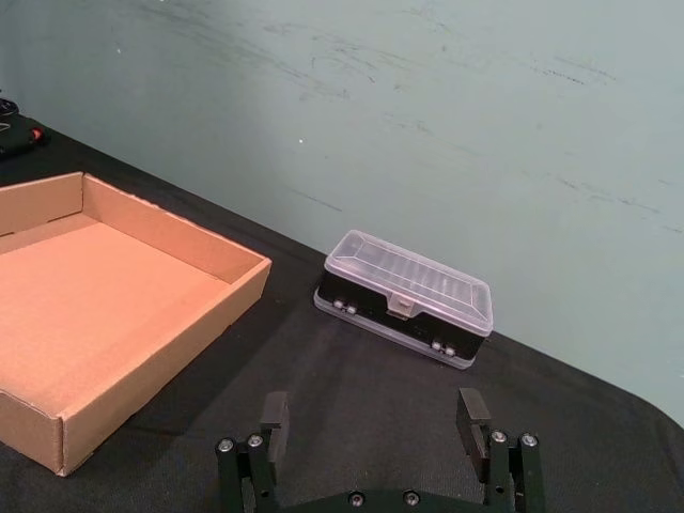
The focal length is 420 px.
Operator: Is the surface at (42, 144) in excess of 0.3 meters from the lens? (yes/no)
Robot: Yes
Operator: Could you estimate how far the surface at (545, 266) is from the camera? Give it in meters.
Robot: 0.664 meters
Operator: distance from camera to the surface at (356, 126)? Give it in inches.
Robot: 27.1 inches
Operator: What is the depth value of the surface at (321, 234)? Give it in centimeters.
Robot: 78.1 centimeters
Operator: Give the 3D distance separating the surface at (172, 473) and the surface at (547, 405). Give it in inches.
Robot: 12.4 inches
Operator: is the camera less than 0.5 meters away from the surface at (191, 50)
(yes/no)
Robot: No
